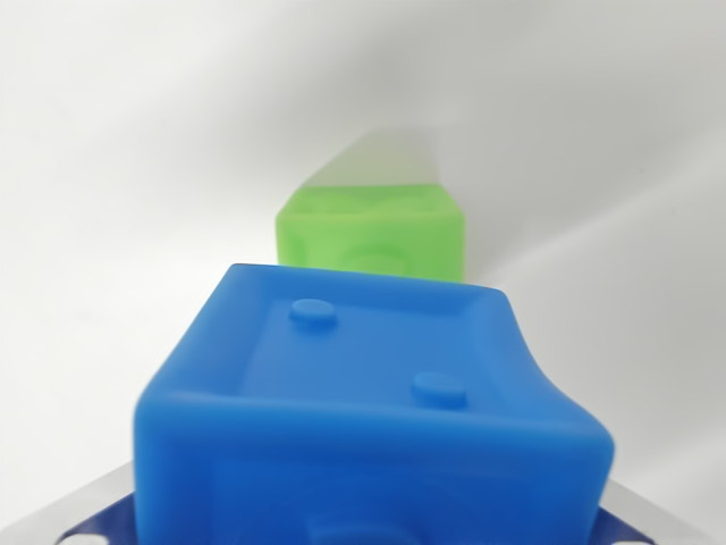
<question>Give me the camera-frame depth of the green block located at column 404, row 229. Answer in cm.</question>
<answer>16.4 centimeters.</answer>
